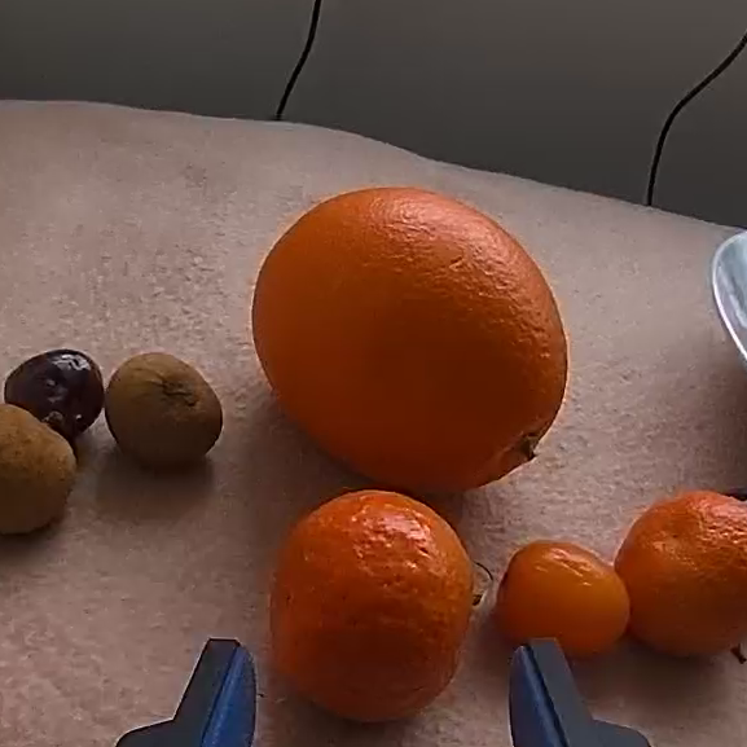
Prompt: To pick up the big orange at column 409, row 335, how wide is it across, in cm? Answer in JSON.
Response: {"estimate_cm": 7.1}

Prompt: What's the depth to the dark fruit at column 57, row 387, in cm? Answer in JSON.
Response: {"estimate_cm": 16.9}

